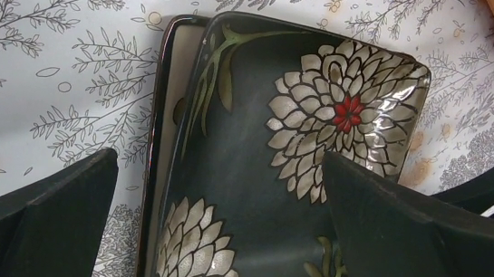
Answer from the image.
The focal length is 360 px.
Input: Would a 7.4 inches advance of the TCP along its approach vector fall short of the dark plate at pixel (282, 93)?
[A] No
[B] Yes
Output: A
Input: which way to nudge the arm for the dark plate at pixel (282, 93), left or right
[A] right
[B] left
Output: A
